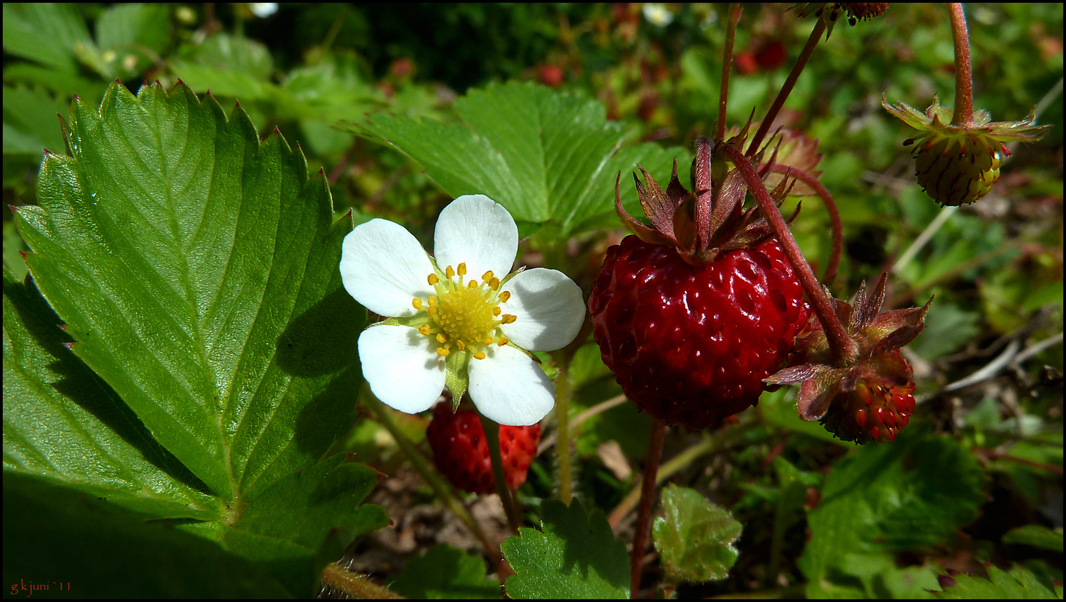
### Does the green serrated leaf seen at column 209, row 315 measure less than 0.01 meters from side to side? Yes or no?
no

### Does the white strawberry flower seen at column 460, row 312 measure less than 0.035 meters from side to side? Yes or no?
yes

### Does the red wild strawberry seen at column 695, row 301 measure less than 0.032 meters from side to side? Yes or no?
yes

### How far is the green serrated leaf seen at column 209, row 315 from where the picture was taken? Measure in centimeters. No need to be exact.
5 centimeters

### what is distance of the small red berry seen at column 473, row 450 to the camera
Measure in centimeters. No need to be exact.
6 centimeters

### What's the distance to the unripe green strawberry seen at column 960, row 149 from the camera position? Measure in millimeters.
52 millimeters

